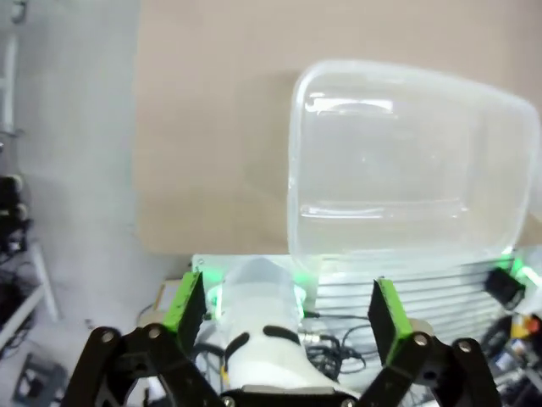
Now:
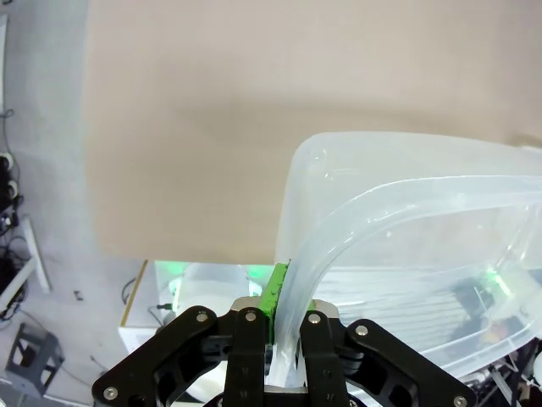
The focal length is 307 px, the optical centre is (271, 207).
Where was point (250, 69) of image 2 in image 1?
[311, 52]
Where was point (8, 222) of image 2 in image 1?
[16, 247]
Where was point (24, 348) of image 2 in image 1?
[31, 378]
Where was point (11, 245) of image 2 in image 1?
[19, 271]
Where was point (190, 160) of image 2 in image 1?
[252, 141]
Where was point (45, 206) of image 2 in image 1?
[56, 230]
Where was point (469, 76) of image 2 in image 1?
[495, 65]
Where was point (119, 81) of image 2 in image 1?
[179, 60]
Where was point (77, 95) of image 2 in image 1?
[92, 115]
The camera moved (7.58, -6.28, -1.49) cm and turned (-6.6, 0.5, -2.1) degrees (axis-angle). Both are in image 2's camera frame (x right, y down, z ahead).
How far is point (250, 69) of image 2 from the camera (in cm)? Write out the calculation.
In image 1: (311, 52)
Lens distortion: too large to triangulate
Depth ≈ 32.3 cm
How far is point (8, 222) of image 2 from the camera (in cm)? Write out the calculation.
In image 1: (16, 247)
Lens distortion: too large to triangulate
Depth ≈ 120.0 cm
